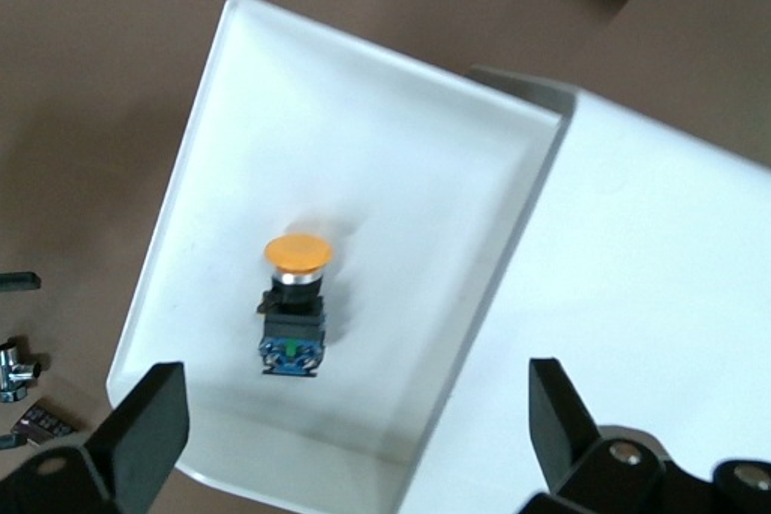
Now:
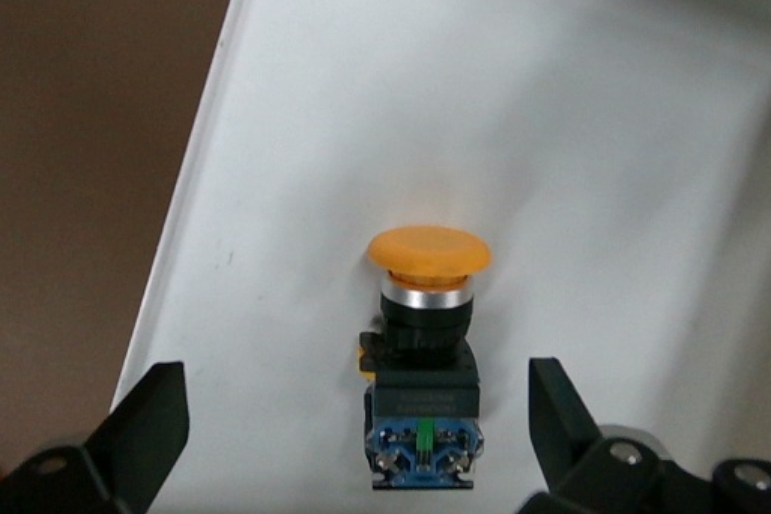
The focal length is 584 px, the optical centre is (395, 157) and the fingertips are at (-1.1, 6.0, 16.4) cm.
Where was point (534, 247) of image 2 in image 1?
[366, 250]
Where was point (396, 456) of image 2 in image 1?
[276, 357]
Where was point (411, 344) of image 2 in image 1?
[282, 301]
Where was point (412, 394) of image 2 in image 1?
[283, 326]
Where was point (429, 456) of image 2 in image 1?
[293, 358]
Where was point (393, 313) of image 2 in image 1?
[275, 284]
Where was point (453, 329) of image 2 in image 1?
[307, 294]
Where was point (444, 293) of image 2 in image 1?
[303, 276]
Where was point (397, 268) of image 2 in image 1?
[277, 262]
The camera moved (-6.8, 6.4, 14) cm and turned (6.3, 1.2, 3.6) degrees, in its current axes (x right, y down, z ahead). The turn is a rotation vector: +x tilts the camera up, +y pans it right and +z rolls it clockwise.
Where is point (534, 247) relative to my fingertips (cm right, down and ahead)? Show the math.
In image 1: (366, 250)
Lens distortion: small
With the camera's turn undone = (366, 250) rotated by (-6.3, -1.2, -3.6) degrees = (361, 319)
Disparity in x = 361 - 534 = -173 px
Pixels from centre = 361 - 395 = -34 px
Depth = (focal length × move right - pixels from centre × move ahead) / disparity = (584 × (-6.8) - (-34) × 14) / (-173) = (-3971.2 - (-476)) / (-173) = -3495.2 / (-173) = 20.2 cm
Right of the camera = (x - centre x) × depth / focal length = (534 - 395) × 20.2 / 584 = 4.8 cm
Down from the camera = (y - centre y) × depth / focal length = (247 - 157) × 20.2 / 584 = 3.1 cm
Offset = (right, down, depth) - fingertips = (4.8, 3.1, 20.2) - (-1.1, 6.0, 16.4) = (5.9, -2.9, 3.8) cm
Would the fingertips close on that exact spot? no
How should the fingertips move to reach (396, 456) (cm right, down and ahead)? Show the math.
In image 1: (276, 357)
Lens distortion: small
With the camera's turn undone = (276, 357) rotated by (-6.3, -1.2, -3.6) degrees = (273, 441)
Disparity in x = 273 - 396 = -123 px
Pixels from centre = 273 - 395 = -122 px
Depth = (focal length × move right - pixels from centre × move ahead) / disparity = (584 × (-6.8) - (-122) × 14) / (-123) = (-3971.2 - (-1708)) / (-123) = -2263.2 / (-123) = 18.4 cm
Right of the camera = (x - centre x) × depth / focal length = (396 - 395) × 18.4 / 584 = 0.0 cm
Down from the camera = (y - centre y) × depth / focal length = (456 - 157) × 18.4 / 584 = 9.4 cm
Offset = (right, down, depth) - fingertips = (0.0, 9.4, 18.4) - (-1.1, 6.0, 16.4) = (1.1, 3.4, 2.0) cm
Would the fingertips close on that exact spot? no
